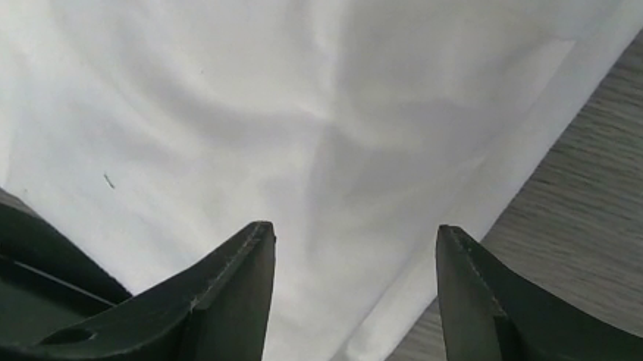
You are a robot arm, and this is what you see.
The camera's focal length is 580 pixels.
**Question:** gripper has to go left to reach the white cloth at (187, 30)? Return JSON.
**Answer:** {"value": true}

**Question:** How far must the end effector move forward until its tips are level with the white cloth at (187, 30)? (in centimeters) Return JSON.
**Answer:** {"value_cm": 6.3}

